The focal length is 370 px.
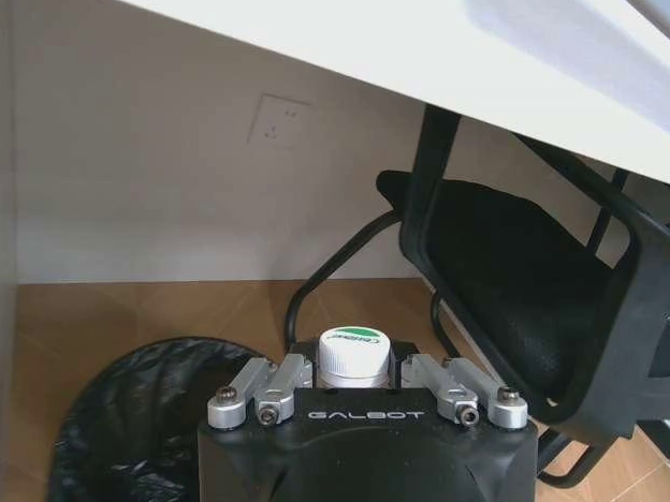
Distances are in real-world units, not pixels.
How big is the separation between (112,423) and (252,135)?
1.417ft

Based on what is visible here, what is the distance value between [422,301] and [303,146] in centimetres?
59.5

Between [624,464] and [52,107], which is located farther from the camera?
[624,464]

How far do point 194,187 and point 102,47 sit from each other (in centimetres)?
23.4

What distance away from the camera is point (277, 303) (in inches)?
32.65

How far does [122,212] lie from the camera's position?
1.990ft

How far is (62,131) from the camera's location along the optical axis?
1.609ft

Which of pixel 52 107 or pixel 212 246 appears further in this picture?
pixel 212 246

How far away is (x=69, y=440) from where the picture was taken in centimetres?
30.5

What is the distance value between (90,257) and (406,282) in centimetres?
76.4

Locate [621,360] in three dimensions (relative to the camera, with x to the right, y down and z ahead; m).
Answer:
(0.255, 0.098, 0.332)

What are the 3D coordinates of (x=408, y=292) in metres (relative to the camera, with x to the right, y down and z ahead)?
(0.204, 0.116, 1.039)

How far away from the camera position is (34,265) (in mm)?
620

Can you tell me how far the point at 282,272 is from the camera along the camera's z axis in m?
0.859

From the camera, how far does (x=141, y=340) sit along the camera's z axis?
0.644 meters

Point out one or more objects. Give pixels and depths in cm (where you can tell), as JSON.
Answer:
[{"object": "black-bagged waste bin", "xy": [133, 423], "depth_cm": 36.9}, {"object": "small white-capped bottle", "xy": [352, 356]}, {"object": "black office chair", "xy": [519, 295], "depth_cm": 45.4}]

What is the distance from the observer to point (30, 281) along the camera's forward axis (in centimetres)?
63.6

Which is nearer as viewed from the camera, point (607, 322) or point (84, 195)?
point (607, 322)
